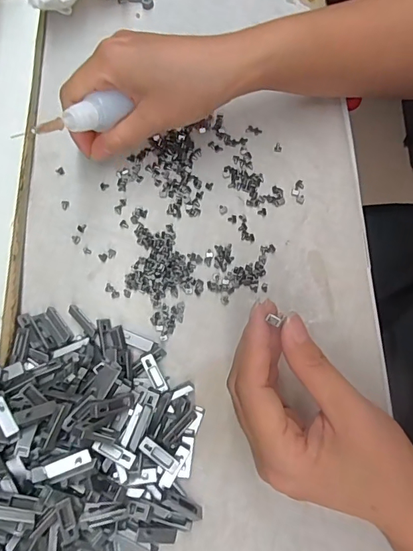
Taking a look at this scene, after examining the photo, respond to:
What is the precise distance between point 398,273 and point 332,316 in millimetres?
132

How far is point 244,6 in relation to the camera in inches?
13.10

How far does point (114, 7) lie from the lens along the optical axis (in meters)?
0.336

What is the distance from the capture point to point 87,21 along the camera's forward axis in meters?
0.331

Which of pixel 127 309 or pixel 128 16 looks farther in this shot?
pixel 128 16

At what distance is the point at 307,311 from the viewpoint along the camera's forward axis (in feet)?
0.916

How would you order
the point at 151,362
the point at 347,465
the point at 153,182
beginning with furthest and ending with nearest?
the point at 153,182 > the point at 151,362 > the point at 347,465

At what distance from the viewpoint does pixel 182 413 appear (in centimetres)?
26.2

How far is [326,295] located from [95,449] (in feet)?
0.530

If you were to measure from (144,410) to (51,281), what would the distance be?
4.15 inches

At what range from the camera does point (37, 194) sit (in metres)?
0.304

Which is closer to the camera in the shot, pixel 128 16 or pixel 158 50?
pixel 158 50

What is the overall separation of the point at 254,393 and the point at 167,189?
158mm

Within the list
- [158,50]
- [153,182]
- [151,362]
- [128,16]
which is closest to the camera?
[158,50]

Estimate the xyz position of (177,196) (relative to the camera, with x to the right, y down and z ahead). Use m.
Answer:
(-0.020, -0.055, 0.300)

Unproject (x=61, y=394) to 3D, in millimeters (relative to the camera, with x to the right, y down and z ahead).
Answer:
(-81, 66, 253)

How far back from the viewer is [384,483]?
0.197 metres

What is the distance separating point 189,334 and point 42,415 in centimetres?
9.4

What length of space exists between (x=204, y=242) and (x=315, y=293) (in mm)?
79

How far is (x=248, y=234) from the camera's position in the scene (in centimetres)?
29.1

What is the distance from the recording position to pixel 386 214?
1.357ft

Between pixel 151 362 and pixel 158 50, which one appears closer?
pixel 158 50

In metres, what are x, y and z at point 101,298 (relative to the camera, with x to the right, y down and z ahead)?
(-0.068, 0.014, 0.287)
